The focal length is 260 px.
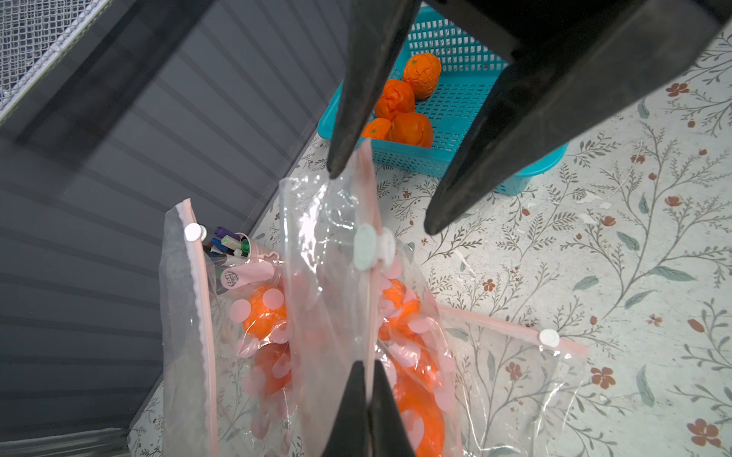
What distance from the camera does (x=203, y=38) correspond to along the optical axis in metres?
0.44

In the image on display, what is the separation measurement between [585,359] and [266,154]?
619 mm

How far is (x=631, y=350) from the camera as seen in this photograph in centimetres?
24.0

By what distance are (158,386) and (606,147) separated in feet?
2.73

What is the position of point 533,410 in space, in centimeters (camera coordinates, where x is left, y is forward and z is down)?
(-16.6, 25.4, 16.9)

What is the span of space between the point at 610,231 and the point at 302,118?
598mm

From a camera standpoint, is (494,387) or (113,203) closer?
(494,387)

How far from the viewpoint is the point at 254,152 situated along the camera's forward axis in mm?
561

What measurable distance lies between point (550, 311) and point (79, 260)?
66.4 cm

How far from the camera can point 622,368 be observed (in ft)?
0.78

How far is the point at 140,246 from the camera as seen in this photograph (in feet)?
1.51

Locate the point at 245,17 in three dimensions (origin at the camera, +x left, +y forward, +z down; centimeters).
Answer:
(22.2, 47.2, -36.4)

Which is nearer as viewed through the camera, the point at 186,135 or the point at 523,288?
the point at 523,288

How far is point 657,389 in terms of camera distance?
223 mm

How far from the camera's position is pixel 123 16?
1.190 ft

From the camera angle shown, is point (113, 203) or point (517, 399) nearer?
point (517, 399)

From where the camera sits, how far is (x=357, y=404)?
0.07 m
